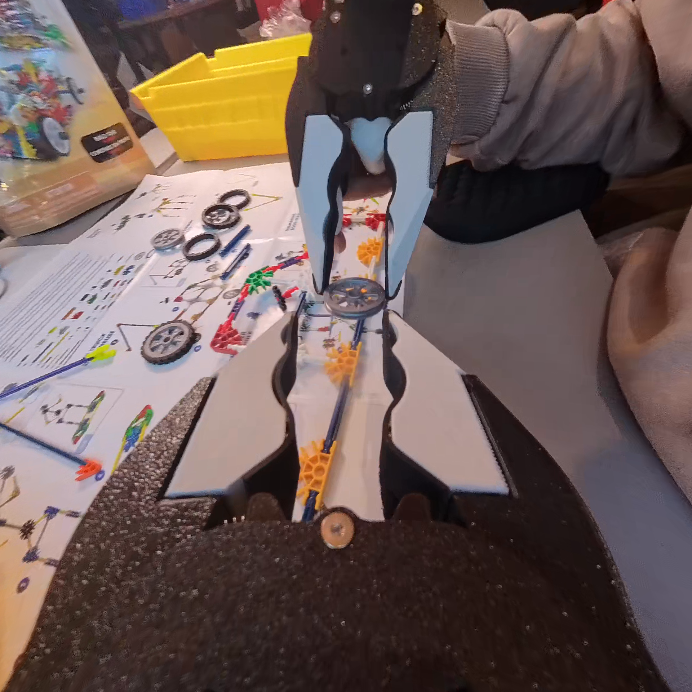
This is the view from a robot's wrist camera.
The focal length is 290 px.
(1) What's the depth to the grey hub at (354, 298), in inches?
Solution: 7.0in.
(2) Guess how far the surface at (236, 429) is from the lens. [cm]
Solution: Maybe 7.6cm.
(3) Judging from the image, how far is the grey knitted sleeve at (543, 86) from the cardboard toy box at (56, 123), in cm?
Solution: It's about 57.3cm.
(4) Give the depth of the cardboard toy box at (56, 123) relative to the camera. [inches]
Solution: Looks like 15.3in.
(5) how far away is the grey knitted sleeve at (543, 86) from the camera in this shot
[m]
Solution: Close to 0.230m.
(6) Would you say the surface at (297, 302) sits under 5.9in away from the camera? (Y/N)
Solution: N
